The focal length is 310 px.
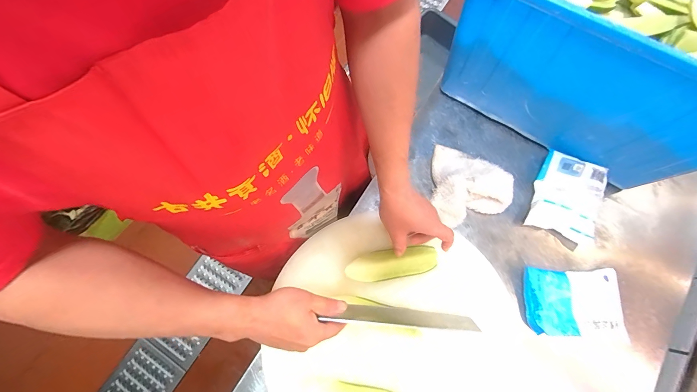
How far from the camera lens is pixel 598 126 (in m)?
0.515

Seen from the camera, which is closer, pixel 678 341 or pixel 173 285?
pixel 173 285

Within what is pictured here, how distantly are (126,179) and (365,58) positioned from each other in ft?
0.899

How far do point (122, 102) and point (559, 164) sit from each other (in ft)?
2.215

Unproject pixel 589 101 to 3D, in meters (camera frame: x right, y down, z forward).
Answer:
(0.372, -0.146, 0.479)

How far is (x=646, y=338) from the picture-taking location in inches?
22.27

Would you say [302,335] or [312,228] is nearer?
[302,335]

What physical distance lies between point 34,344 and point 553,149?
6.500ft

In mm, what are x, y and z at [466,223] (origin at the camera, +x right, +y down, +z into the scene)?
(233, 54, 612)

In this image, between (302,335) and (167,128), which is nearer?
(167,128)

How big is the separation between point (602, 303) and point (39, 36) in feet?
2.484

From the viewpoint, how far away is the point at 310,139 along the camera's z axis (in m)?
0.326

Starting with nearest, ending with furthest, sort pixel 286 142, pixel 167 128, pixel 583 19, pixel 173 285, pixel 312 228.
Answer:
pixel 167 128
pixel 286 142
pixel 173 285
pixel 583 19
pixel 312 228

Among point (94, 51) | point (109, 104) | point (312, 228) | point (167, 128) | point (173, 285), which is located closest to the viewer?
point (94, 51)

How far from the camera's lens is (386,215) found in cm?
46.6

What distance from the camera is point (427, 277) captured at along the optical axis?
591mm

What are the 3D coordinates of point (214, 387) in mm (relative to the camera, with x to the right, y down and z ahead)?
(-535, 761, 1239)

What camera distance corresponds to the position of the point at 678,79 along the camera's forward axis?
37.1 centimetres

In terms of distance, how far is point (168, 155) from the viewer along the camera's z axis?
0.229m

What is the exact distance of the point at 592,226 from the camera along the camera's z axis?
56.3 cm

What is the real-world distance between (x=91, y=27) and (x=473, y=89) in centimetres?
59.2

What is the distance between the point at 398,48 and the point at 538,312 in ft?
1.643

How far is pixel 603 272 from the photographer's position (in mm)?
571
